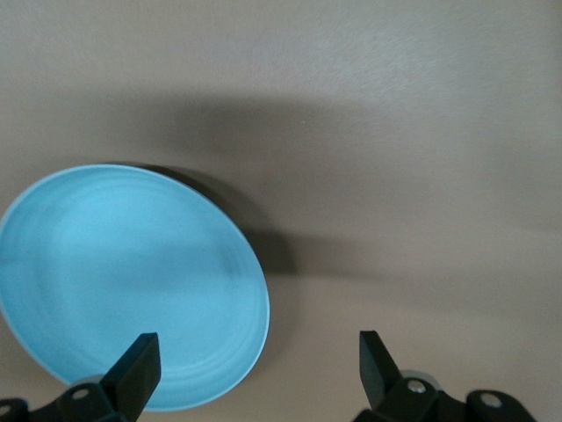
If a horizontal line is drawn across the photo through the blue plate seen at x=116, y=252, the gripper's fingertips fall below it.
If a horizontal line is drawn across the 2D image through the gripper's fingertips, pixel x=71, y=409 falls below it.
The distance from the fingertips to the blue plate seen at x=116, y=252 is 14.2cm.
